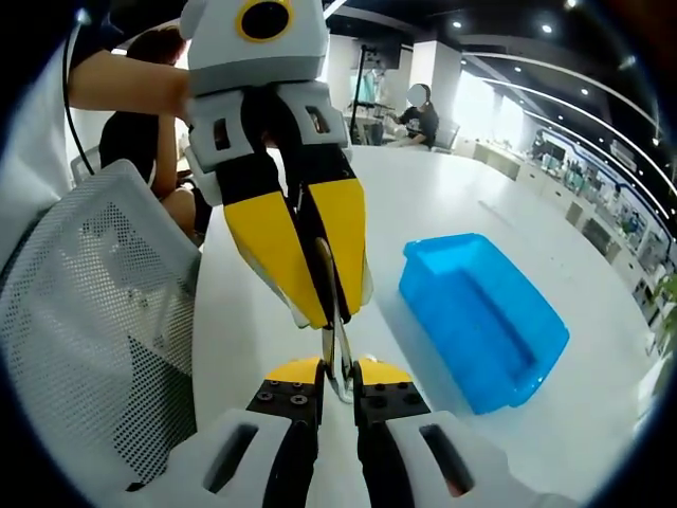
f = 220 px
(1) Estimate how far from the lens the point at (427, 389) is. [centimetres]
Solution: 14.3 centimetres
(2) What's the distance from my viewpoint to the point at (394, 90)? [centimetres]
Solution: 315.0 centimetres
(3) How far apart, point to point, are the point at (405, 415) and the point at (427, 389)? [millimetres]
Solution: 107 millimetres
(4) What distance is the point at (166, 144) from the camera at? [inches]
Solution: 16.5 inches
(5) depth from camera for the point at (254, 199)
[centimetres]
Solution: 6.8 centimetres
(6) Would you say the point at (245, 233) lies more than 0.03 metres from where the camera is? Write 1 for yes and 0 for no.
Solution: 1
